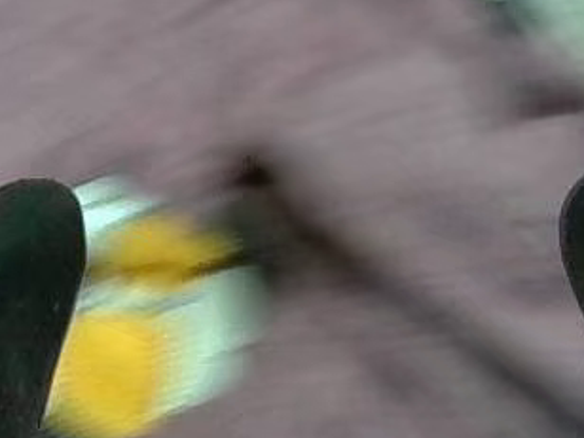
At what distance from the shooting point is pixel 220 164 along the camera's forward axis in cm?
26.8

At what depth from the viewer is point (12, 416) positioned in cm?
7.9

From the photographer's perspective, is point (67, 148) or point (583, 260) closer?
point (583, 260)

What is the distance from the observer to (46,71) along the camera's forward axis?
0.277 metres

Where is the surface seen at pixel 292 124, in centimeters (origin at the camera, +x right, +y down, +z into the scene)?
(0.0, -2.5, 20.5)

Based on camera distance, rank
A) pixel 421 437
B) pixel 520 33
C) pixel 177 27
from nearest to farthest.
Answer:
pixel 421 437 → pixel 177 27 → pixel 520 33

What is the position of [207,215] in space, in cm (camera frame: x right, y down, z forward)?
(-2.7, -0.1, 24.8)

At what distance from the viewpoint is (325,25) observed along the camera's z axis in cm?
35.1

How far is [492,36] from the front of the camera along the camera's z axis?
373 mm

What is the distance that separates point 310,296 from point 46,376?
0.120 meters

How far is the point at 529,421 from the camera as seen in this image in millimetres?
180

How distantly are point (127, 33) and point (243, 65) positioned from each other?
0.159 ft

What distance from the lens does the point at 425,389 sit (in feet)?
0.587

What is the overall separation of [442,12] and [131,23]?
0.517 ft

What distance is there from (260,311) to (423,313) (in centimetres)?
5.7

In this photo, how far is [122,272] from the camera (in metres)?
0.228

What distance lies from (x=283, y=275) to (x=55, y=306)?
0.133 meters

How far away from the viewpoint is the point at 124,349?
0.714 feet

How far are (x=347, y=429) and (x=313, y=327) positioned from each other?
0.100 feet

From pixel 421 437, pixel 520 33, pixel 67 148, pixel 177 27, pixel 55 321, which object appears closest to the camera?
pixel 55 321

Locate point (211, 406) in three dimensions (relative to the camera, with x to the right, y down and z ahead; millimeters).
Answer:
(-19, 45, 188)

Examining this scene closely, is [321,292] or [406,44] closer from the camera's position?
[321,292]

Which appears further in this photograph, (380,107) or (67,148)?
(67,148)
